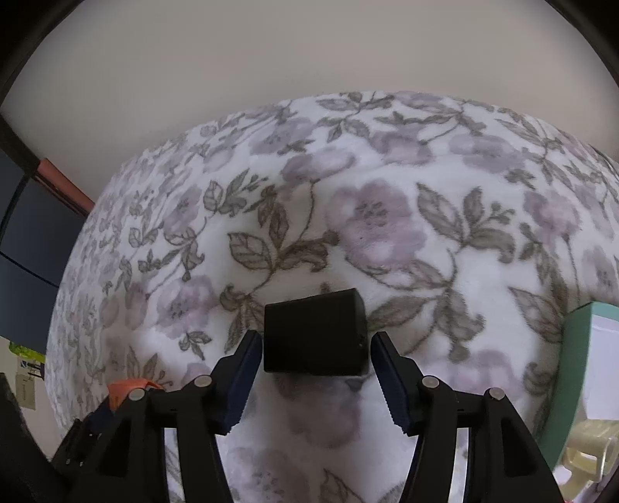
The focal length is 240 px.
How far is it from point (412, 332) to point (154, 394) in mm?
129

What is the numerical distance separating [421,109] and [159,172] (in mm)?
390

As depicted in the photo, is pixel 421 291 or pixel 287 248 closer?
pixel 421 291

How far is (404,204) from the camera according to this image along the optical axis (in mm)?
156

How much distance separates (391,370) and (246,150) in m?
0.258

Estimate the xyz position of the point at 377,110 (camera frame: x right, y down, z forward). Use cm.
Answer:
(7.2, -15.5, 21.8)

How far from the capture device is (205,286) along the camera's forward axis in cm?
17.7

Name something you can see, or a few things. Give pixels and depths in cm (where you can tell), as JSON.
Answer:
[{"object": "black box", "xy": [314, 333], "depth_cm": 10.7}, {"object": "toy block", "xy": [128, 387]}, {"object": "green box", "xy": [577, 367]}, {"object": "blanket", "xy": [387, 232], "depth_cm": 15.0}]

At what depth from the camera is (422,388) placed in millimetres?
67

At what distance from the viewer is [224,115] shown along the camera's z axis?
33.9 cm

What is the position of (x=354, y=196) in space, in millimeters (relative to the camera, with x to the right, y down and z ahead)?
(33, -41, 171)

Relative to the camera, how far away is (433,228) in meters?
0.141

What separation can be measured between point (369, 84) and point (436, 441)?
334 mm

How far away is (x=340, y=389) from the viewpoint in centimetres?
11.5

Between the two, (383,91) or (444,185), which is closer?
(444,185)

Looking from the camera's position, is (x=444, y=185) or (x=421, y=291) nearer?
(x=421, y=291)

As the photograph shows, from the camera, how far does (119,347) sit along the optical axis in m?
0.184

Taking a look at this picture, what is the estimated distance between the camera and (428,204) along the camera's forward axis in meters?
0.150
